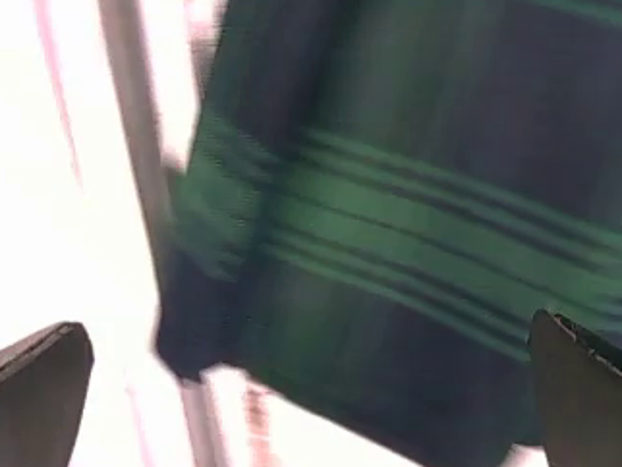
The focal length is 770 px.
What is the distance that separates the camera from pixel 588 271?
0.605 ft

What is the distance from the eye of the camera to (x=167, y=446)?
25.9 centimetres

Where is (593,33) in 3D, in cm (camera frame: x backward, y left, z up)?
(-16.9, -6.4, 4.5)

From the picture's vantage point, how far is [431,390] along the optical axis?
0.656 feet

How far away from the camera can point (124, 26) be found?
0.20 metres

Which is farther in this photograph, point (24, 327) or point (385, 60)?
point (24, 327)

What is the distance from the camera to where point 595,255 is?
18.3cm

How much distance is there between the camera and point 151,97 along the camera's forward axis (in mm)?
211

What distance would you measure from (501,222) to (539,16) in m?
0.05

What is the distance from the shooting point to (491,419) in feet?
0.64

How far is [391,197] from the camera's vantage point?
0.19 metres

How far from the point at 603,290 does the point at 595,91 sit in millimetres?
49

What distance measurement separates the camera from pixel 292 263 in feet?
0.67

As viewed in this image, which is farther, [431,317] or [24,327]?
[24,327]

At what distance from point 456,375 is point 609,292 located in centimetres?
4.4

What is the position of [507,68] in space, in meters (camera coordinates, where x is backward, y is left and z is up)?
(-0.175, -0.045, 0.038)

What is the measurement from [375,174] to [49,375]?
94 millimetres

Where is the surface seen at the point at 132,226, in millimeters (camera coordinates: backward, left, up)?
(-227, 53, 2)

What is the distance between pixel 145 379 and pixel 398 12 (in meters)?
0.14

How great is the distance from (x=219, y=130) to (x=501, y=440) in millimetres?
107

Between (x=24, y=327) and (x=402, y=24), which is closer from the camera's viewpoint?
(x=402, y=24)
